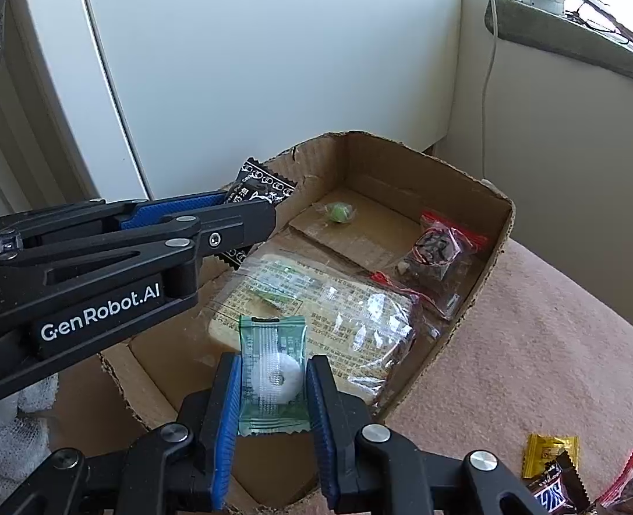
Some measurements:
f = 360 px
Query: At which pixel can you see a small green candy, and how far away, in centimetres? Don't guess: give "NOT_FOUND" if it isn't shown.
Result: (337, 212), 29 cm
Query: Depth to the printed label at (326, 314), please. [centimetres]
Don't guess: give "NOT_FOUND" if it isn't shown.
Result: 19 cm
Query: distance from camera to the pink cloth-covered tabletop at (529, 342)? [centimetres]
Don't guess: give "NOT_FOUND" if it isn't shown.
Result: 22 cm
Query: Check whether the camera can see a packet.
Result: yep
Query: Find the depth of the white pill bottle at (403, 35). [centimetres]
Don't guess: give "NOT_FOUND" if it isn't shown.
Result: NOT_FOUND
